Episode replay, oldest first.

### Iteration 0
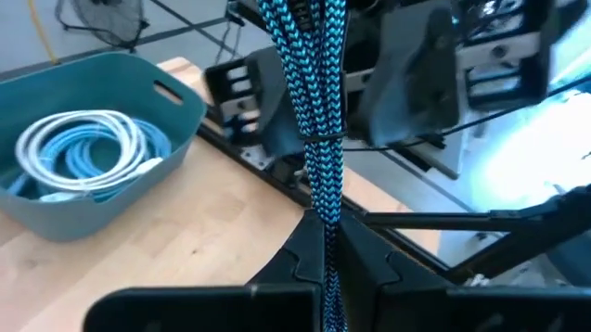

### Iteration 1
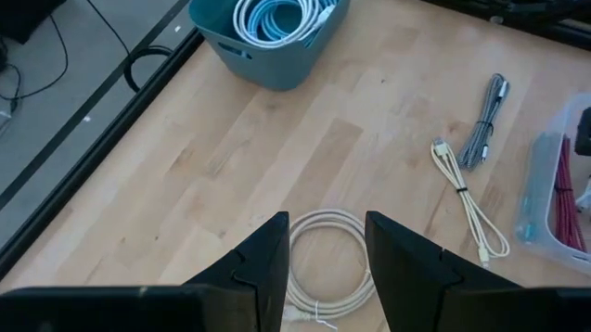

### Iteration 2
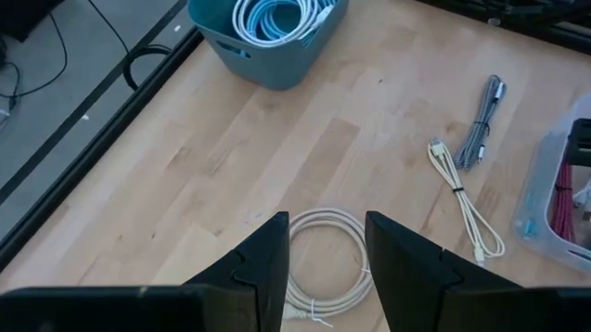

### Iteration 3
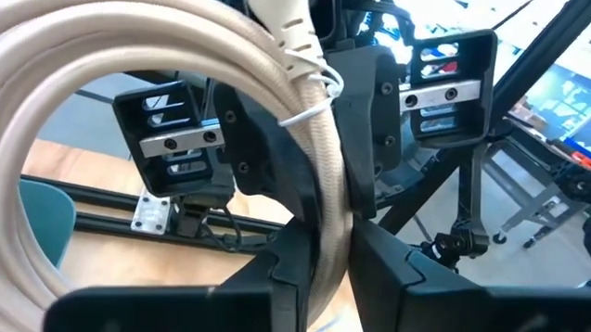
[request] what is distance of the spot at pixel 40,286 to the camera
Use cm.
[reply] It's roughly 11.0 centimetres from the lens.
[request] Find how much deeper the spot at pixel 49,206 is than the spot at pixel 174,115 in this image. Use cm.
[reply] Estimated 20.1 centimetres.
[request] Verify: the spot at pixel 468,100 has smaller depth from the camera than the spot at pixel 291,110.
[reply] no
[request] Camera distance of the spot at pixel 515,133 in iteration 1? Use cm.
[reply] Roughly 43.3 centimetres from the viewpoint.
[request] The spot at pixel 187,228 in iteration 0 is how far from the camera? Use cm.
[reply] 45.8 centimetres.
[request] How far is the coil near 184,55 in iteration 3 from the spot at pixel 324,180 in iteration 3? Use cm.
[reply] Best guess: 5.4 centimetres.
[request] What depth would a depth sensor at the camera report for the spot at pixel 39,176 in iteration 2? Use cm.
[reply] 154.4 centimetres or so.
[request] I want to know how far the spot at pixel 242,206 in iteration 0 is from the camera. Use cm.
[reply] The camera is 52.4 centimetres from the spot at pixel 242,206 in iteration 0.
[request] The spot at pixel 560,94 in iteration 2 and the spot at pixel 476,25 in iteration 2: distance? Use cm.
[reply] My estimate is 17.6 centimetres.
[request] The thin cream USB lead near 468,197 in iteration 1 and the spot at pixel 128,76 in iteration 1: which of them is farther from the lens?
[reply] The spot at pixel 128,76 in iteration 1, I'd say.
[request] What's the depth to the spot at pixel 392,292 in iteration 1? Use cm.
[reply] Roughly 8.1 centimetres from the viewpoint.
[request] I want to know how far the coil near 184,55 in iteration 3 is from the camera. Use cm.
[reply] Roughly 8.6 centimetres.
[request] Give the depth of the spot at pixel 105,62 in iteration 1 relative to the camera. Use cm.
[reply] The camera is 179.7 centimetres from the spot at pixel 105,62 in iteration 1.
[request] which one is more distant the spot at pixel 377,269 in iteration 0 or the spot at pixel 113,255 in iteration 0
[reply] The spot at pixel 113,255 in iteration 0 lies farther out.
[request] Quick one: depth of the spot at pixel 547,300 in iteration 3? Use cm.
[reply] The camera is 3.4 centimetres from the spot at pixel 547,300 in iteration 3.
